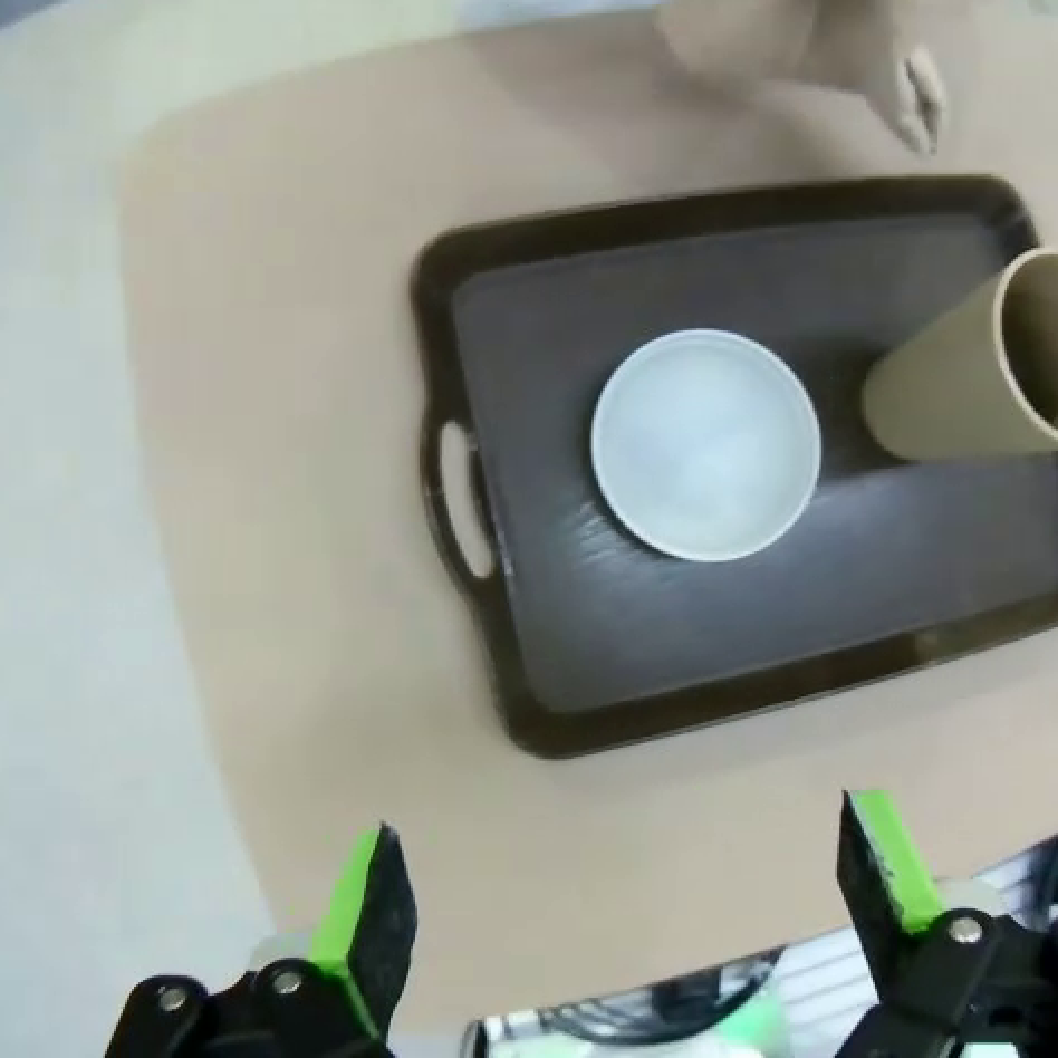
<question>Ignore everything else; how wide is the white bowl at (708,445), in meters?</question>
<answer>approximately 0.125 m</answer>
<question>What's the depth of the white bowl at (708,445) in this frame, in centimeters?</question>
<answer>approximately 42.9 cm</answer>
